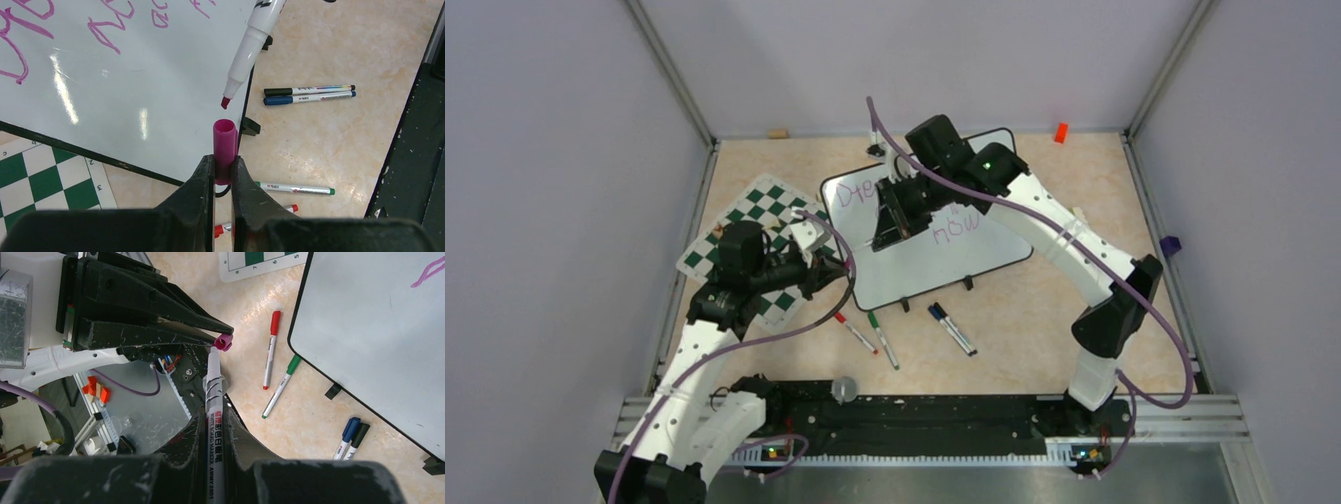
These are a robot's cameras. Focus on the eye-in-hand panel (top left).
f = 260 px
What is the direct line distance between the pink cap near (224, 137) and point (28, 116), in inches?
6
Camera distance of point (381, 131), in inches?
15
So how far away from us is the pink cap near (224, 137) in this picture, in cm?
12
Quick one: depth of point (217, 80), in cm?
33
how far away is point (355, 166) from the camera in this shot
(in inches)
14
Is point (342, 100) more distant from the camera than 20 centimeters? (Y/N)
Y
